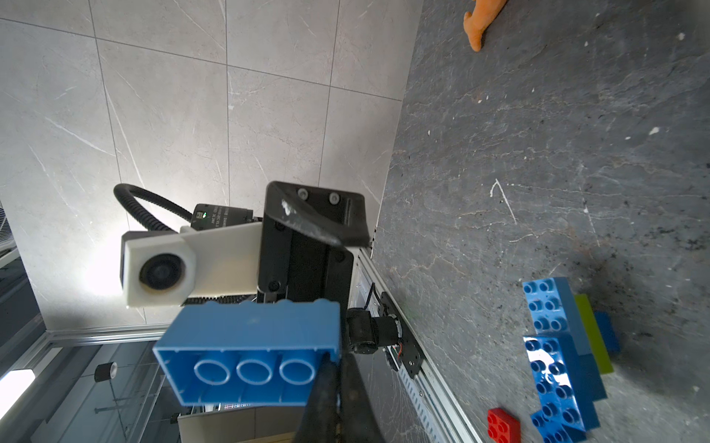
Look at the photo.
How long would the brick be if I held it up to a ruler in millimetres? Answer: About 74 mm
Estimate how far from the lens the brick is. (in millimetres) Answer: About 96 mm
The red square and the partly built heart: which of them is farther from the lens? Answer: The red square
